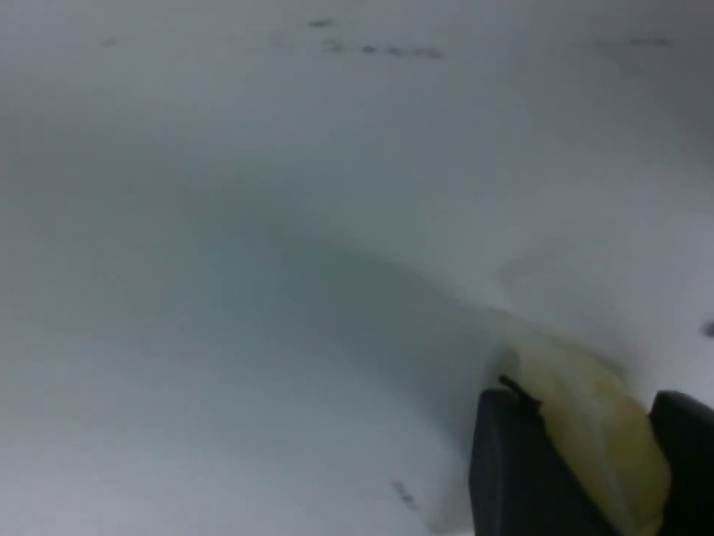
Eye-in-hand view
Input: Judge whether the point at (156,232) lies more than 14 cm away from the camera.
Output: no
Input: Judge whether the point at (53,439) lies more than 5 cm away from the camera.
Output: yes
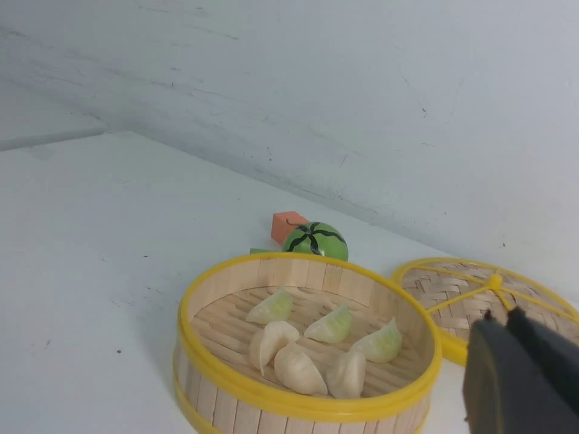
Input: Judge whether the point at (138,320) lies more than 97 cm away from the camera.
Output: no
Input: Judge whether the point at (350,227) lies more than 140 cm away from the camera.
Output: no
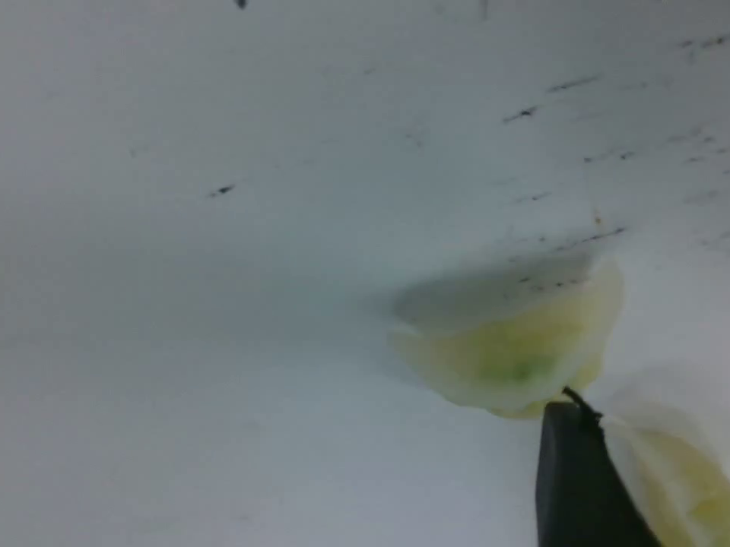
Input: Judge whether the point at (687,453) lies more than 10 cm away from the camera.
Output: yes
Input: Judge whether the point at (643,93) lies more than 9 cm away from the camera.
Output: yes
